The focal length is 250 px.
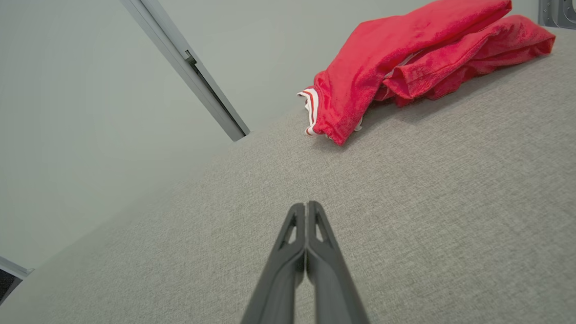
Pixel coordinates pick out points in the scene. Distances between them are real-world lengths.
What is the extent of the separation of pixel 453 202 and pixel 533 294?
0.065m

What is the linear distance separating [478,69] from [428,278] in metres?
0.206

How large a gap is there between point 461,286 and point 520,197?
0.231 ft

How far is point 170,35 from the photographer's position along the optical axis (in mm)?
657

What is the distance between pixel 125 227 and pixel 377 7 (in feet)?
2.465

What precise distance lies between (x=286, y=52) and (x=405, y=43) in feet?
1.664

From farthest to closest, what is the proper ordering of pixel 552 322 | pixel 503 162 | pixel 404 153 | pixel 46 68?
pixel 46 68 > pixel 404 153 > pixel 503 162 > pixel 552 322

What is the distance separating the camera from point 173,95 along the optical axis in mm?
725

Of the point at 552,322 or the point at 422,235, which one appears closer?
the point at 552,322

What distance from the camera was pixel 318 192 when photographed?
22.8 cm

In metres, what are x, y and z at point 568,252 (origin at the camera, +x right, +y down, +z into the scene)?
(0.145, 0.046, 0.113)

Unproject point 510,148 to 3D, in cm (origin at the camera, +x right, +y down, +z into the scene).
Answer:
(15.9, -1.0, 17.1)

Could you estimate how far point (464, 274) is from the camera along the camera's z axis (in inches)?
5.05

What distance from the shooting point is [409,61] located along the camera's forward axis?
0.236 m

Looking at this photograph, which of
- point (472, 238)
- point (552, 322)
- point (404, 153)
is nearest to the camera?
point (552, 322)

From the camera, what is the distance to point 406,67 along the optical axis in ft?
0.711

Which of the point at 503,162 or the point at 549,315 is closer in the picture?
the point at 549,315

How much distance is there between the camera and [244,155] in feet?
1.220

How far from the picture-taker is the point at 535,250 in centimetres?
12.1

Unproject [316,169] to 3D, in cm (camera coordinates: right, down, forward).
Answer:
(2.9, 0.8, 25.5)

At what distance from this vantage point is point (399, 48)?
0.780 ft

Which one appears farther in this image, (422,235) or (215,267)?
(215,267)

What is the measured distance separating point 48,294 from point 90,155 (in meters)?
0.514
